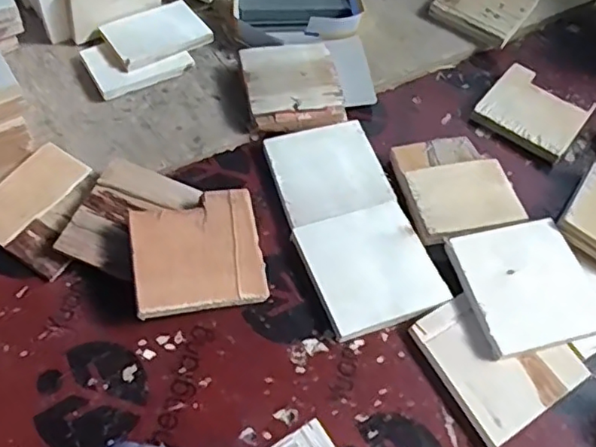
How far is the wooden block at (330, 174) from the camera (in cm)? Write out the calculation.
Endpoints: (276, 187), (378, 159)
Real size ≈ 8.9 cm
Size in pixels = √((378 - 276)² + (187 - 159)²) = 106 px
Focal length ≈ 590 px
Distance from the camera = focal length × real size / size in pixels = 590 × 8.9 / 106 = 49.5 cm
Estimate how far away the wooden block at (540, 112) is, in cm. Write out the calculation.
Endpoints: (488, 90), (576, 137)
Real size ≈ 9.4 cm
Size in pixels = √((576 - 488)² + (137 - 90)²) = 100 px
Distance from the camera = focal length × real size / size in pixels = 590 × 9.4 / 100 = 55.5 cm
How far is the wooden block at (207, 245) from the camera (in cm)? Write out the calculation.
Endpoints: (131, 262), (259, 243)
Real size ≈ 9.2 cm
Size in pixels = √((259 - 131)² + (262 - 243)²) = 129 px
Distance from the camera = focal length × real size / size in pixels = 590 × 9.2 / 129 = 42.1 cm
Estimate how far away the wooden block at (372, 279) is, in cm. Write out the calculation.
Endpoints: (346, 213), (397, 324)
Real size ≈ 9.2 cm
Size in pixels = √((397 - 346)² + (324 - 213)²) = 122 px
Distance from the camera = focal length × real size / size in pixels = 590 × 9.2 / 122 = 44.5 cm
